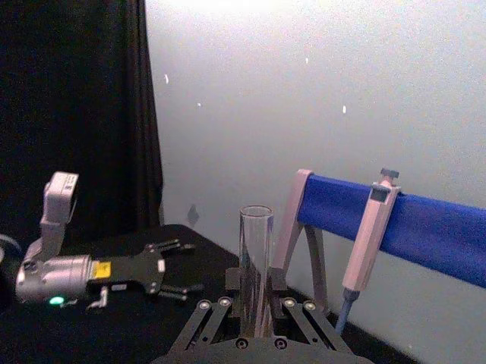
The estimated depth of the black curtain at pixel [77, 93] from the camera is 885mm.
